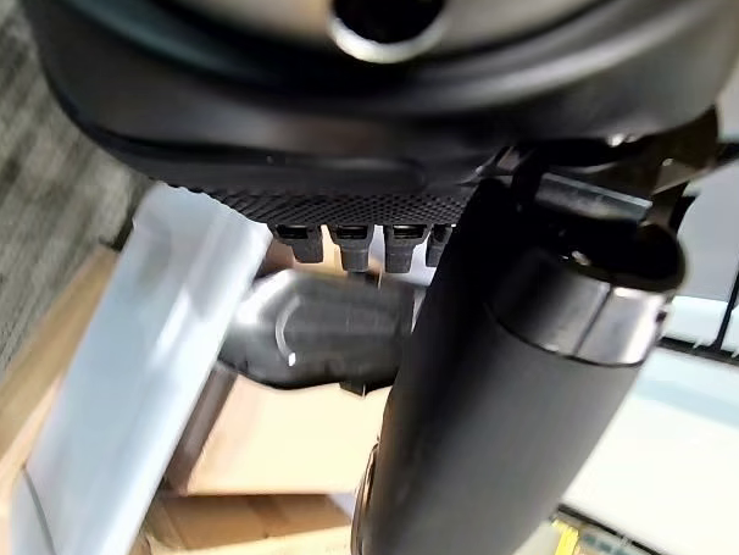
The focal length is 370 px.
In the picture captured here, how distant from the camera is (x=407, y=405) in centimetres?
6.3

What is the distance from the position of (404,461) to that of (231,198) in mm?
63

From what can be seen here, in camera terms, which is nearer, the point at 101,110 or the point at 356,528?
the point at 101,110

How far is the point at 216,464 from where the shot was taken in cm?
36.3

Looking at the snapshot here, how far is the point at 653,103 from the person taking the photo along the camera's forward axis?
41 mm

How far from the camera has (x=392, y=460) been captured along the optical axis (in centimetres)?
6.8

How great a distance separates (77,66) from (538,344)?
0.214 ft

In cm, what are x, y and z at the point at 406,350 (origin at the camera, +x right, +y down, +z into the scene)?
(0.7, 1.4, 6.8)

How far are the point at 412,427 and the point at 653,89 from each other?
2.20 inches

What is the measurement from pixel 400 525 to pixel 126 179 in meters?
0.801

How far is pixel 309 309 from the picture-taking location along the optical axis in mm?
376

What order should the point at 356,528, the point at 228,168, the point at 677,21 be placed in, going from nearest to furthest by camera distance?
1. the point at 677,21
2. the point at 228,168
3. the point at 356,528

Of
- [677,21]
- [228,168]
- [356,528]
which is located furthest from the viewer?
[356,528]

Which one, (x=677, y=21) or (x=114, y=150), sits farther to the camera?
(x=114, y=150)

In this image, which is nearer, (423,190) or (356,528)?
(423,190)

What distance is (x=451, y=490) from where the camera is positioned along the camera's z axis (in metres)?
0.060

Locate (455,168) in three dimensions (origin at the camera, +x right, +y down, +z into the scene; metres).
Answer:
(0.012, -0.015, 0.052)

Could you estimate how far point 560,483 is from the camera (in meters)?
0.056

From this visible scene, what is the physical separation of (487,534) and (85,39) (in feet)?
0.297

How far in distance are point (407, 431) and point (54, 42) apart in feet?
0.233

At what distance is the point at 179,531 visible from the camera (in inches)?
13.31

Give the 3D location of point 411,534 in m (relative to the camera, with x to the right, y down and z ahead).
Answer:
(0.008, 0.049, 0.068)

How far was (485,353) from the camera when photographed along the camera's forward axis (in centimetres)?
5.0
